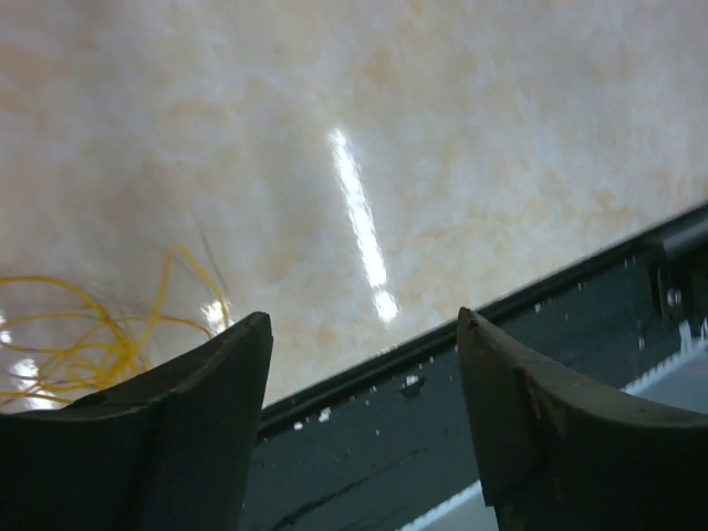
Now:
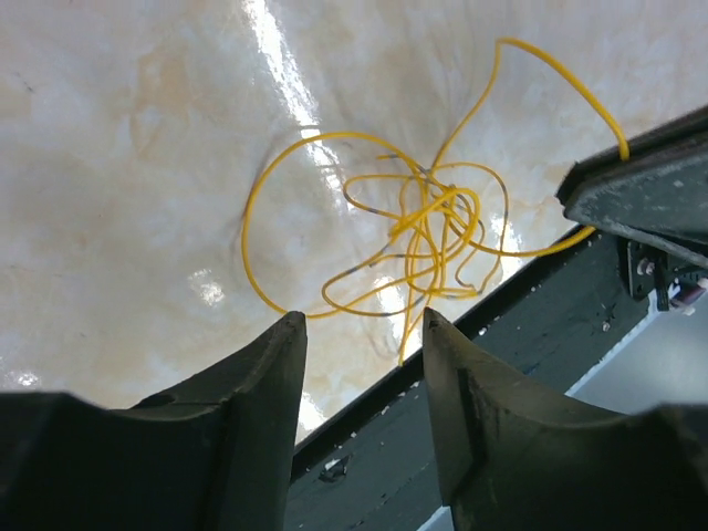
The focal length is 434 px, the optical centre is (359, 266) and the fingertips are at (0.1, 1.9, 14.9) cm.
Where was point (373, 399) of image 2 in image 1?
[450, 331]
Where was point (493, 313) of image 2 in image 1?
[547, 294]
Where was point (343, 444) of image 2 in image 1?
[423, 364]
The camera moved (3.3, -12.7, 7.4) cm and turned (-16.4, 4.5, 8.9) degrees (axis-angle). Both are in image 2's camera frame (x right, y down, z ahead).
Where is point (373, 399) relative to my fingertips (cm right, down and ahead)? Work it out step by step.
Match in image 1: (450, 331)
Lens distortion: small
Corrected for the turn = (450, 331) rotated by (16.4, -4.5, -8.9) degrees = (414, 194)
Shift in y = 194 - 399 = -205 px
Pixels from centre = 194 - 266 = -72 px
Depth = (focal length * move down - pixels from centre * move ahead) / shift = (434 * (-12.7) - (-72) * 7.4) / (-205) = (-5511.8 - (-532.8)) / (-205) = -4979 / (-205) = 24.3 cm
Right of the camera = (x - centre x) * depth / focal length = (373 - 359) * 24.3 / 434 = 0.8 cm
Down from the camera = (y - centre y) * depth / focal length = (399 - 266) * 24.3 / 434 = 7.4 cm
Offset = (right, down, depth) - fingertips = (0.8, 7.4, 24.3) - (0.1, 1.9, 14.9) = (0.7, 5.5, 9.4) cm
Would closing now pinch that exact spot? no
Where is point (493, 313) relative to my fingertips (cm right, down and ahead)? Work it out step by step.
Match in image 1: (547, 294)
Lens distortion: small
Corrected for the turn = (547, 294) rotated by (16.4, -4.5, -8.9) degrees = (505, 142)
Shift in y = 142 - 313 = -171 px
Pixels from centre = 142 - 266 = -124 px
Depth = (focal length * move down - pixels from centre * move ahead) / shift = (434 * (-12.7) - (-124) * 7.4) / (-171) = (-5511.8 - (-917.6)) / (-171) = -4594.2 / (-171) = 26.9 cm
Right of the camera = (x - centre x) * depth / focal length = (493 - 359) * 26.9 / 434 = 8.3 cm
Down from the camera = (y - centre y) * depth / focal length = (313 - 266) * 26.9 / 434 = 2.9 cm
Offset = (right, down, depth) - fingertips = (8.3, 2.9, 26.9) - (0.1, 1.9, 14.9) = (8.2, 1.0, 12.0) cm
Would closing now pinch that exact spot? no
